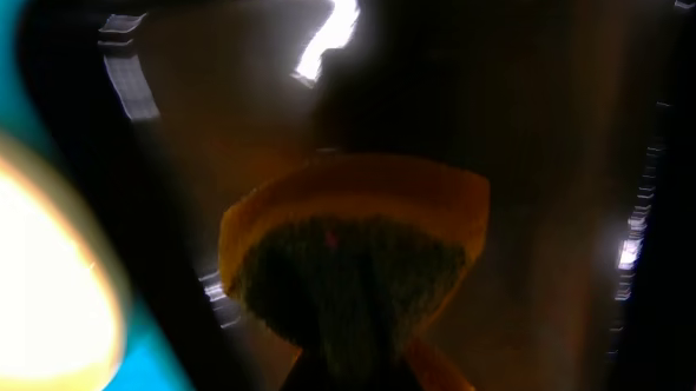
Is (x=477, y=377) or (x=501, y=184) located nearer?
(x=501, y=184)

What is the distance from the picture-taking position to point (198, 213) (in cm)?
15.3

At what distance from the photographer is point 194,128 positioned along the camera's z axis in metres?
0.14

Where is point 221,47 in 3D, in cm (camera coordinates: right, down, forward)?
(-4.0, -4.7, 12.2)

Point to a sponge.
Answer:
[354, 238]

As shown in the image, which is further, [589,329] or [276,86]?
[589,329]

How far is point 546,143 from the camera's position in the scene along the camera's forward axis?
0.420 ft

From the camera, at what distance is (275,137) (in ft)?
0.44

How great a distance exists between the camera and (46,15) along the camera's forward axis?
121 millimetres

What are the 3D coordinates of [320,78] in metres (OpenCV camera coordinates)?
(-0.009, -0.038, 0.124)

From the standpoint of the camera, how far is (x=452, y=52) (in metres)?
0.12

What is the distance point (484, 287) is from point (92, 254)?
0.558 feet

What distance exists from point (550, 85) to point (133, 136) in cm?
14.3

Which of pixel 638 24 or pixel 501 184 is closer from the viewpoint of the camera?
pixel 638 24

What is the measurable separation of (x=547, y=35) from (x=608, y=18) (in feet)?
0.05

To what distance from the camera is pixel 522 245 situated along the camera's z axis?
14.9 cm

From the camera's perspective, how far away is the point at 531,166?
13.3cm

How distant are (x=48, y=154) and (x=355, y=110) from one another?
4.65 inches
